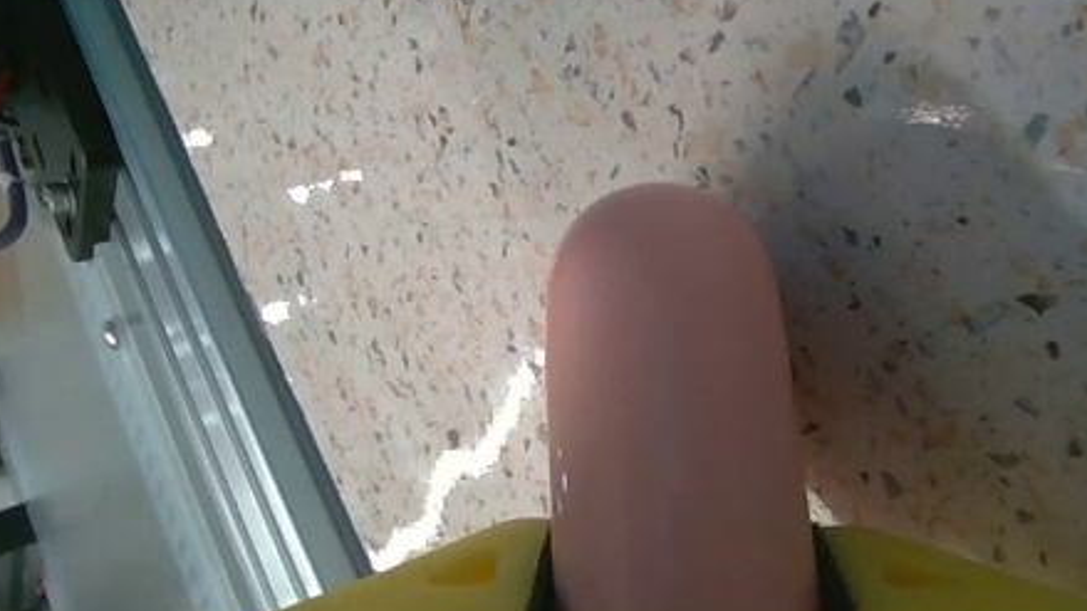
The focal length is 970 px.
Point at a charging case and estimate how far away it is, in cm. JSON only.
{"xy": [669, 401], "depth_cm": 7.5}
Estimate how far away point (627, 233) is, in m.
0.08
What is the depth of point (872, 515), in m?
0.10
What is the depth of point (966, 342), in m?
0.09
